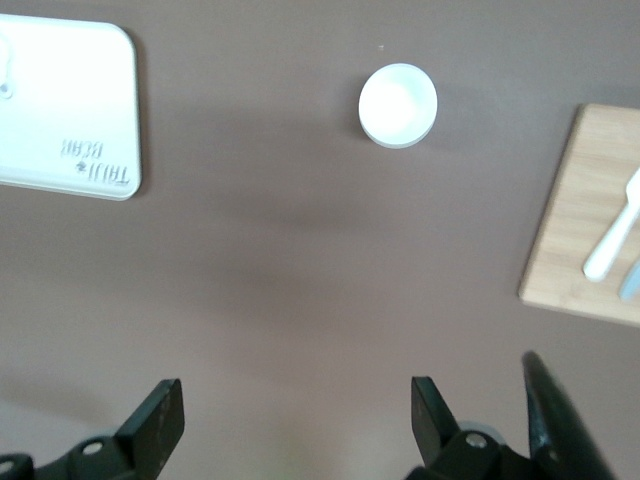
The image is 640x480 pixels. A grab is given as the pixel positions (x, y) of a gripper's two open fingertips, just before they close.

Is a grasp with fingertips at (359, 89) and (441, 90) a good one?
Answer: Yes

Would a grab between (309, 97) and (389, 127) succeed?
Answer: No

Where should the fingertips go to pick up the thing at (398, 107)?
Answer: [[356, 93], [438, 122]]

